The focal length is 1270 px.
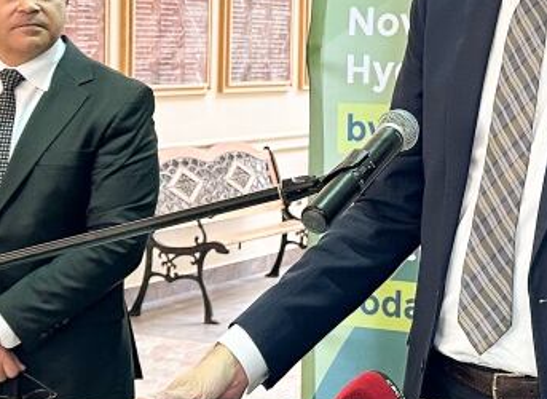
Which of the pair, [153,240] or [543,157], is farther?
[153,240]

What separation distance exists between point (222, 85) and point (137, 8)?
3.52 ft

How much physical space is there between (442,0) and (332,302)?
0.48 m

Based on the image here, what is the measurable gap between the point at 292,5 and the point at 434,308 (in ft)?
25.6

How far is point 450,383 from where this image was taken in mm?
1756

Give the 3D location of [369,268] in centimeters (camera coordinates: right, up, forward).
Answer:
(14, -10, 182)

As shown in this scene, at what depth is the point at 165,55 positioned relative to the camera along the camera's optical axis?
318 inches

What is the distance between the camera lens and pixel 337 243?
1816 mm

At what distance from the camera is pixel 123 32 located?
7.74m

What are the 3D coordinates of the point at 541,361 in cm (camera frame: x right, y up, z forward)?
(34, -20, 161)

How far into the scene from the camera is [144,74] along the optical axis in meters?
7.91

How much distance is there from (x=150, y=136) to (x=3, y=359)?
0.59m

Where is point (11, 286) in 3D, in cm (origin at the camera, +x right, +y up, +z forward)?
(-58, -19, 292)

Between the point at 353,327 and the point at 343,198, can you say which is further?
the point at 353,327

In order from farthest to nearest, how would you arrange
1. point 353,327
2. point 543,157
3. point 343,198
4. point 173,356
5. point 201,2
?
point 201,2, point 173,356, point 353,327, point 543,157, point 343,198

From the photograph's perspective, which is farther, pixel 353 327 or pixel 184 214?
pixel 353 327

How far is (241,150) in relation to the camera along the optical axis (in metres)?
8.66

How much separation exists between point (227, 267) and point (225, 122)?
0.98 m

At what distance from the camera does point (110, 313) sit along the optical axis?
9.90 feet

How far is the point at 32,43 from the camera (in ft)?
9.78

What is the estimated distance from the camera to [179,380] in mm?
1581

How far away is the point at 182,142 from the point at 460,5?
6.56 metres

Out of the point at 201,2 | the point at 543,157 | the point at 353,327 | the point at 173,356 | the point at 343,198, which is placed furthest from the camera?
the point at 201,2
